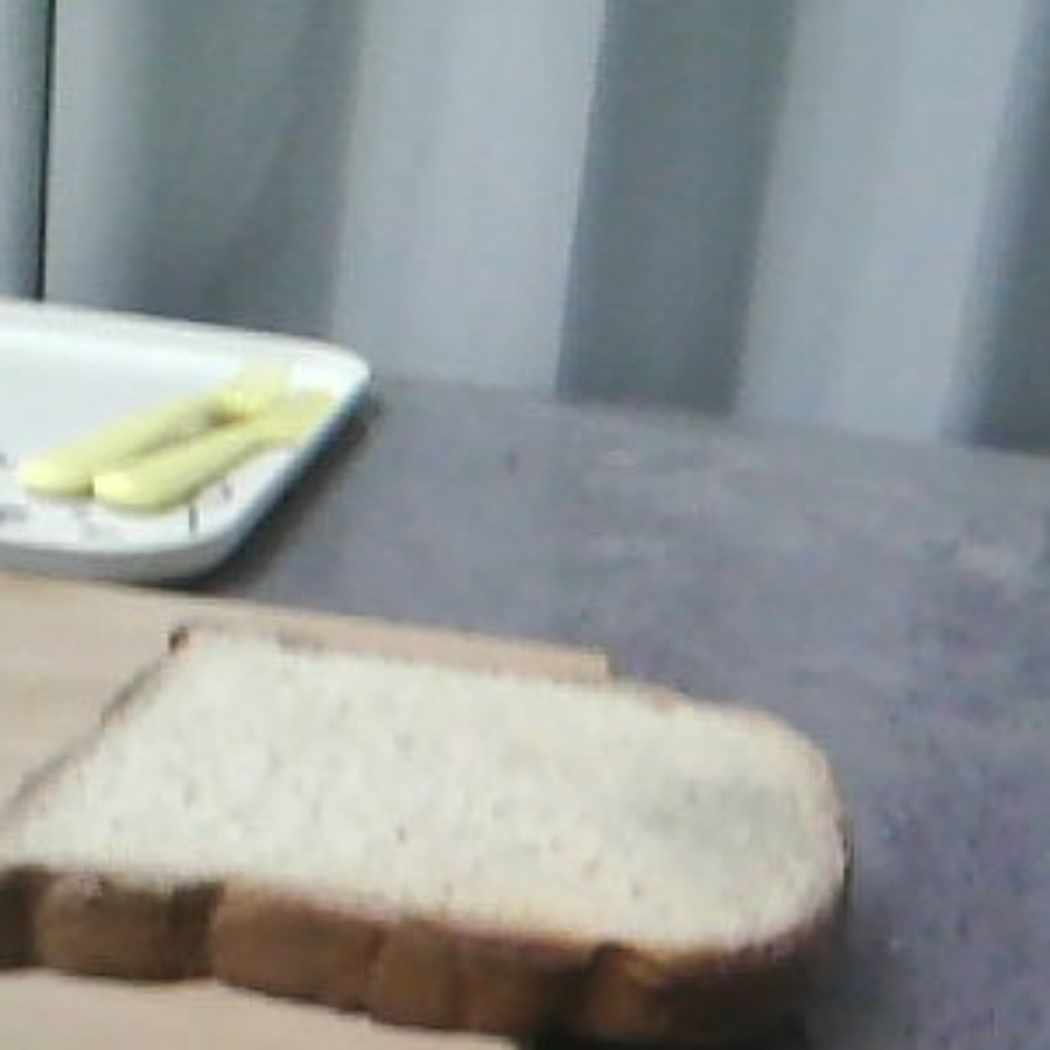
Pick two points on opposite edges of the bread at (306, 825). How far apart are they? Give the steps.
True size ≈ 13.8 cm
Edges: (17, 789), (840, 894)
Size in pixels = √((840 - 17)² + (894 - 789)²) = 830 px
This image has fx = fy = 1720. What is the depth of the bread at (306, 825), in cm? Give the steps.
Depth = focal length × true size / size in pixels = 1720 × 13.8 / 830 = 28.6 cm
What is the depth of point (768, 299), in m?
0.735
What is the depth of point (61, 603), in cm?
40.2
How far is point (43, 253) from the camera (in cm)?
73.6
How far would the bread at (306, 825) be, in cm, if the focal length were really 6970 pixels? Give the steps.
Depth = focal length × true size / size in pixels = 6970 × 13.8 / 830 = 115.9 cm
